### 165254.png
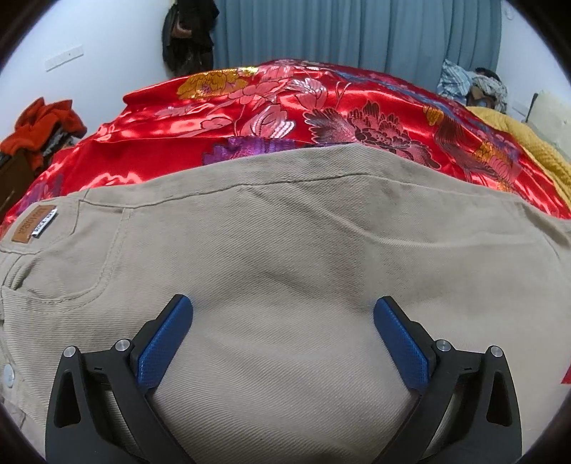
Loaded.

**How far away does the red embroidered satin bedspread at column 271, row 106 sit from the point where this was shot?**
19.2 cm

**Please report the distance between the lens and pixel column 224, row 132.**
19.1 cm

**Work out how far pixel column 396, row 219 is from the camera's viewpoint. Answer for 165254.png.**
11.7 cm

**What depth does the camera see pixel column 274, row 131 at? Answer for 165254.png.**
17.3 cm

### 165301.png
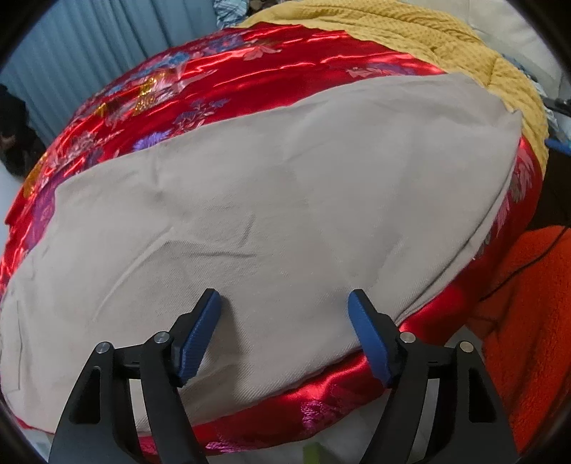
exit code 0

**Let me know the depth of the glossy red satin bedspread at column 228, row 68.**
32.7 cm

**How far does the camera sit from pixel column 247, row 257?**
12.0 cm

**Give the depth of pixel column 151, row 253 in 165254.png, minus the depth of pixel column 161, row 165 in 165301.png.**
-4.7 cm

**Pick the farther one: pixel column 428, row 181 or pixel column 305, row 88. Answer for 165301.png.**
pixel column 305, row 88

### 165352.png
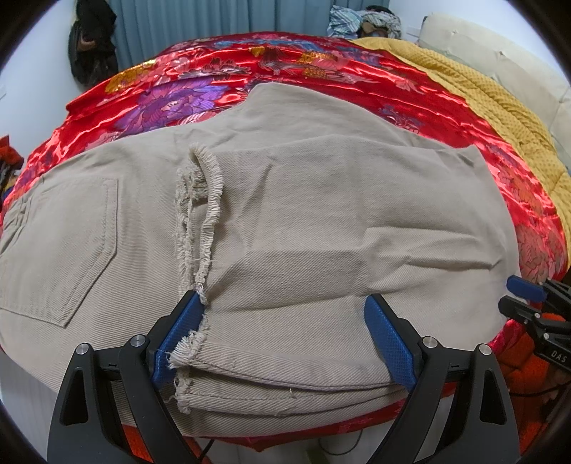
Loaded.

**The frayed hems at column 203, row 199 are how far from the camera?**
12.6 cm

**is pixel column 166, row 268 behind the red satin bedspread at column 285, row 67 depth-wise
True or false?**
false

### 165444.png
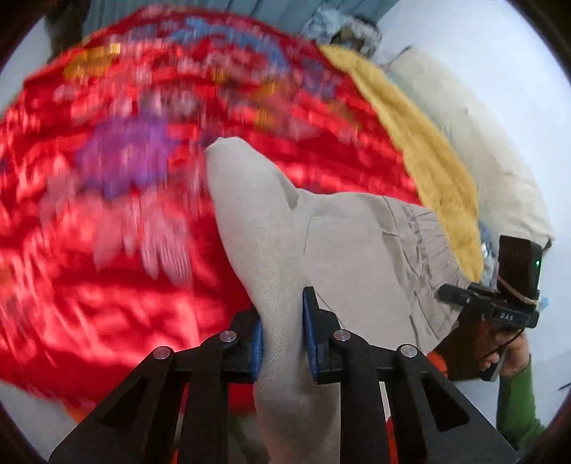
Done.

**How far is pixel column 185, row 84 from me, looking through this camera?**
35.2 cm

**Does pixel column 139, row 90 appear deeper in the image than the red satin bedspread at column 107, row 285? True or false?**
true

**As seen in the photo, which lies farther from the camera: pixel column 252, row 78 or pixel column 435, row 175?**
pixel column 435, row 175

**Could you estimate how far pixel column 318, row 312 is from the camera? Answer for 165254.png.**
10.0 cm

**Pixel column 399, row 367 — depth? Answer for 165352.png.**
6.6 cm

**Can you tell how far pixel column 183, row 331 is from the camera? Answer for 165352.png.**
8.1 cm

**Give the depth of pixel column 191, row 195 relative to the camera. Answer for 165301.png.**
14.4 cm

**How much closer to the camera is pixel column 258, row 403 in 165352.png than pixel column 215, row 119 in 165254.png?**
13.5 cm

